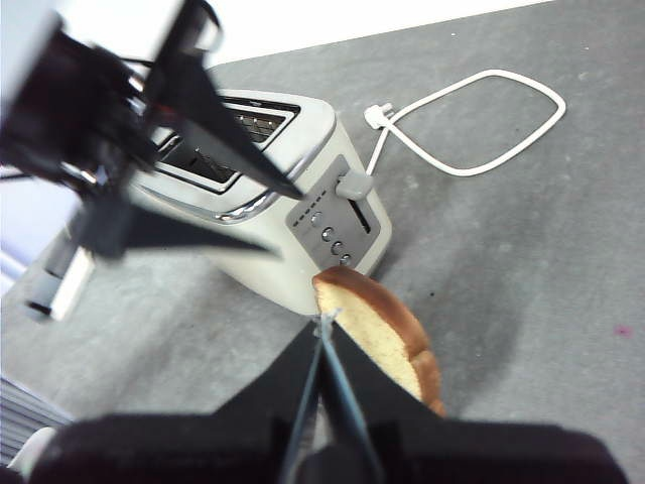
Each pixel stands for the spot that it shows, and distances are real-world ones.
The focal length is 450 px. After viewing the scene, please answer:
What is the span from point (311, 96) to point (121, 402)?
0.563 meters

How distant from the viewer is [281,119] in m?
0.425

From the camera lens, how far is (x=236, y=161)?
0.272 metres

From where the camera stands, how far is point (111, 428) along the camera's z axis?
0.055 m

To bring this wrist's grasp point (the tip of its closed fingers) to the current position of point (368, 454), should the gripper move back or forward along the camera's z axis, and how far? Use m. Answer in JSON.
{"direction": "back", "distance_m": 0.061}

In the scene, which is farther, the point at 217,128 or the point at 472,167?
the point at 472,167

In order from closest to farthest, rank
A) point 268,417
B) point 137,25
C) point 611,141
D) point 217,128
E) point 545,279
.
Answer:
point 268,417
point 217,128
point 545,279
point 611,141
point 137,25

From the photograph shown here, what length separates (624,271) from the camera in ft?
1.262

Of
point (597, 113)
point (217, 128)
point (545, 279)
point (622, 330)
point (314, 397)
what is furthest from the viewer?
point (597, 113)

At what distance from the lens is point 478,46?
68.4cm

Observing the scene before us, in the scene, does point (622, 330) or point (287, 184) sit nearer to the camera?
point (287, 184)

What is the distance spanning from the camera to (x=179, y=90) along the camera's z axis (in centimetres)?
24.6

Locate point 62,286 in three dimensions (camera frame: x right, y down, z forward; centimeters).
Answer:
(-15.4, 2.7, 26.3)

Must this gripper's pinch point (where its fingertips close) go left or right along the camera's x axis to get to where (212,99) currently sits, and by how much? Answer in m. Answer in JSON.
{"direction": "left", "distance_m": 0.066}

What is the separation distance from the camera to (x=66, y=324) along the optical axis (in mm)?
692

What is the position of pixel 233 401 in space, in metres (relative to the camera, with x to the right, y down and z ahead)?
(-0.018, 0.030, 0.085)

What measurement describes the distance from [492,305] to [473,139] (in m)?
0.237

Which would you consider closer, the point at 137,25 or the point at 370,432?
the point at 370,432

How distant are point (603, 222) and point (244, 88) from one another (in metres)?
0.750

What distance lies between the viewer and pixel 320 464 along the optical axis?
7.2 cm

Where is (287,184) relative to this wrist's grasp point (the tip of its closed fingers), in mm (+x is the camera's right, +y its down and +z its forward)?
(-28, -63, 161)

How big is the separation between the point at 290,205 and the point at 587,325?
10.25 inches

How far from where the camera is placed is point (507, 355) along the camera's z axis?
383mm

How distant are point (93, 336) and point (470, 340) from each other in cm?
51.9

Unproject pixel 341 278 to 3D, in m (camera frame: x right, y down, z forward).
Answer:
(0.008, 0.028, 0.329)

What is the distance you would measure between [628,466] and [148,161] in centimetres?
36.3

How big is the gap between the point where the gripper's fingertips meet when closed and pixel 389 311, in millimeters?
172
